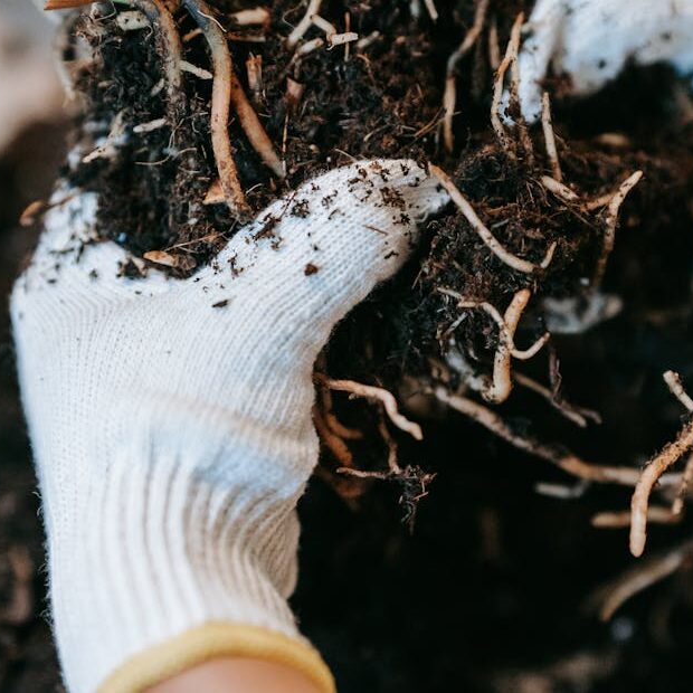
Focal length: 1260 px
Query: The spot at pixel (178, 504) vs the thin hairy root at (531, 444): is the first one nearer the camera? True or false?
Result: true
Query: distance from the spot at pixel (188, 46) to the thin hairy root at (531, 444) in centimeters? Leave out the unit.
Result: 12.8
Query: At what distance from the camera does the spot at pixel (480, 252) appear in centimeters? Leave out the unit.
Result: 28.9
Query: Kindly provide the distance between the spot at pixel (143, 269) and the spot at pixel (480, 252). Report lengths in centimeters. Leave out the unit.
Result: 7.9
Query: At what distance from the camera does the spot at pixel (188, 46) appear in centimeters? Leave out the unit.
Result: 29.1
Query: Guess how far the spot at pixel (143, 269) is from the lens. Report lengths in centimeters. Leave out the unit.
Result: 29.7
